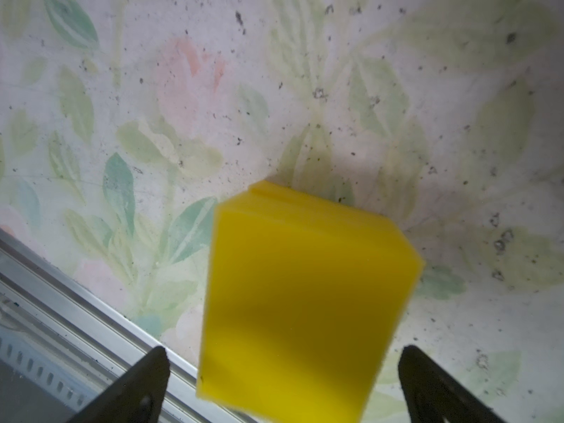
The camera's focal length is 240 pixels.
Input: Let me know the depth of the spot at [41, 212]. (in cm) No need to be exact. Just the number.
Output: 17
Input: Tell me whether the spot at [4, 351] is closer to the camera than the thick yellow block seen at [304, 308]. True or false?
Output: False.
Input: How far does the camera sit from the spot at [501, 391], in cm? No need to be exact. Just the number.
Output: 13
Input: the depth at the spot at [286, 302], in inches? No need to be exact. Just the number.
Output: 3
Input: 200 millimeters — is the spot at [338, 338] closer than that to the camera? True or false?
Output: True.
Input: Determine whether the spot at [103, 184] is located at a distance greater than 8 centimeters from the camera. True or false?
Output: True.
